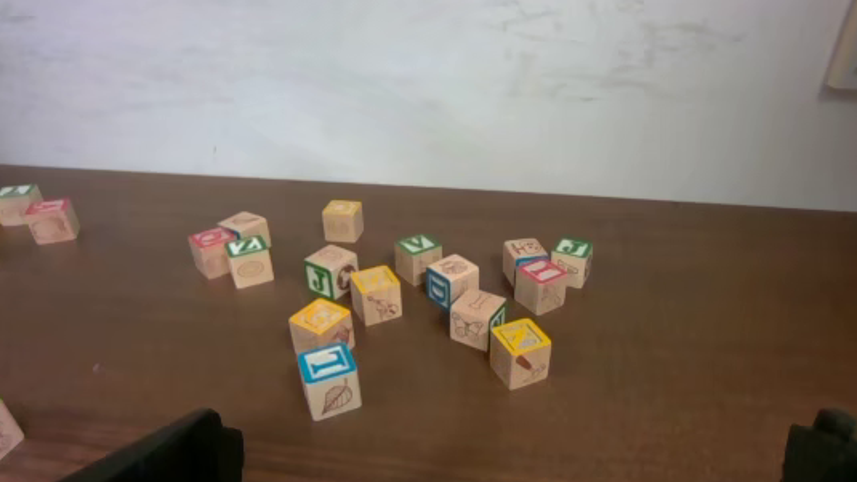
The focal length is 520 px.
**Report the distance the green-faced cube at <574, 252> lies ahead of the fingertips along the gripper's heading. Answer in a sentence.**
Along the gripper's pointing direction, the green-faced cube at <574, 252> lies ahead of the fingertips by 0.327 meters.

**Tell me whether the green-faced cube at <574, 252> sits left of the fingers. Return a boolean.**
false

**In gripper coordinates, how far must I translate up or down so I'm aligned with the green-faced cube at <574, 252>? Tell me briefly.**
Shift 0.111 meters down.

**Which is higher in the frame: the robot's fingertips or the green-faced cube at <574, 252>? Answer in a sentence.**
The green-faced cube at <574, 252> is higher in the frame.

